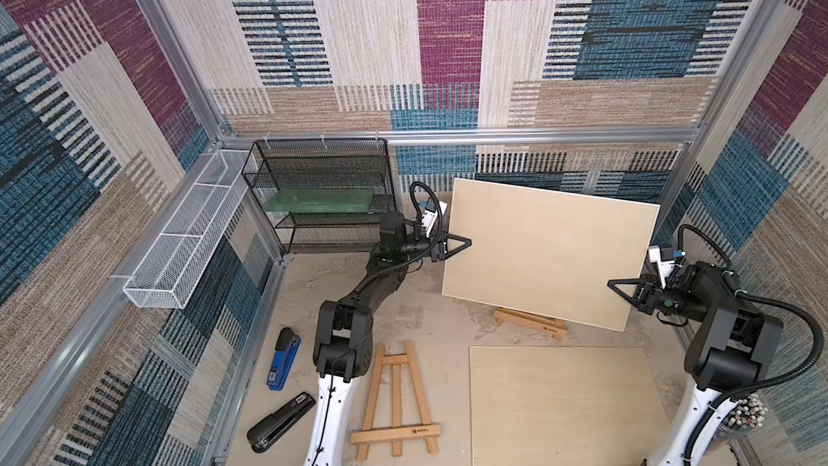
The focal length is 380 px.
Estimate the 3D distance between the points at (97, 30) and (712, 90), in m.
1.224
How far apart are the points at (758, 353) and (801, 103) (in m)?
0.492
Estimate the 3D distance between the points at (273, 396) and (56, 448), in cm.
39.5
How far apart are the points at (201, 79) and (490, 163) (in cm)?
70.6
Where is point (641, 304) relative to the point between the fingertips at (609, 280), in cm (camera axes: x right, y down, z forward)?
4.9, 5.3, -5.0
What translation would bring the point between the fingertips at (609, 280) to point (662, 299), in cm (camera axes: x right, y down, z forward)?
9.2, 4.1, -5.8
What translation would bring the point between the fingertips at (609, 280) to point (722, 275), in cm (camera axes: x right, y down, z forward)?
14.7, -0.8, -16.0
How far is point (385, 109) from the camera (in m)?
0.921
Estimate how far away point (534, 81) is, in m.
0.872
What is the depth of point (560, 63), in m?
0.842
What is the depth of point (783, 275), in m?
0.752
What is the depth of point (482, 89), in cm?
88.6
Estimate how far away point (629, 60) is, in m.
0.841
